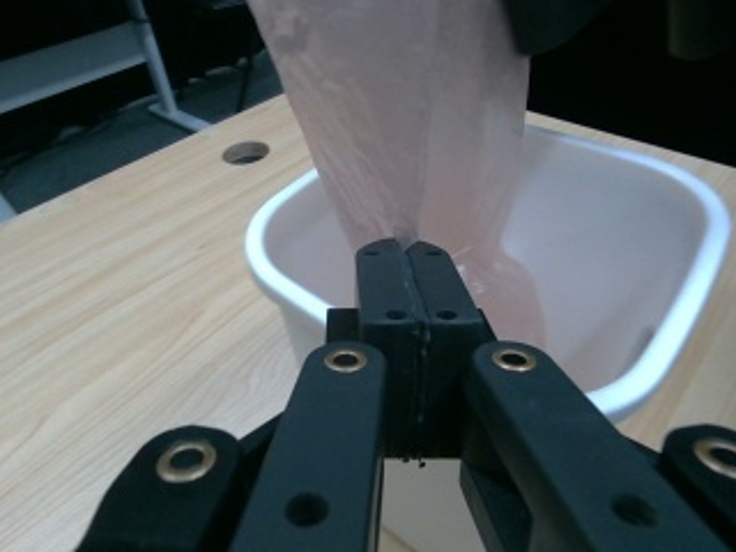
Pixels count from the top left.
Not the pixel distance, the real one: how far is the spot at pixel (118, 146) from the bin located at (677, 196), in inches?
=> approx. 82.3 in
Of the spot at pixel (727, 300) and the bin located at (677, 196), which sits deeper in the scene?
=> the spot at pixel (727, 300)
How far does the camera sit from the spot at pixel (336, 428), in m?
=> approx. 0.062 m
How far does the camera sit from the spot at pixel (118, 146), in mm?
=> approx. 1900 mm
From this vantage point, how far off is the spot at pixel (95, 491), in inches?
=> approx. 10.1 in
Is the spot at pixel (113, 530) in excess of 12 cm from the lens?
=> no
